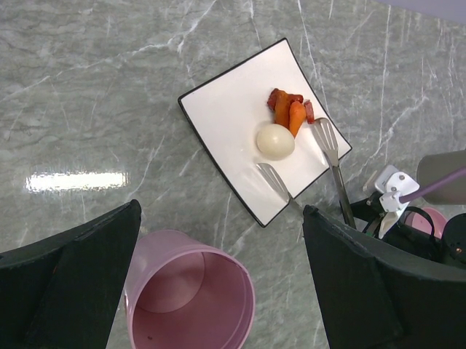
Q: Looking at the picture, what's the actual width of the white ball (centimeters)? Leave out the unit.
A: 5.5
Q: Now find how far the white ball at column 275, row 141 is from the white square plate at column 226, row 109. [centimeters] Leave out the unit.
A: 8.5
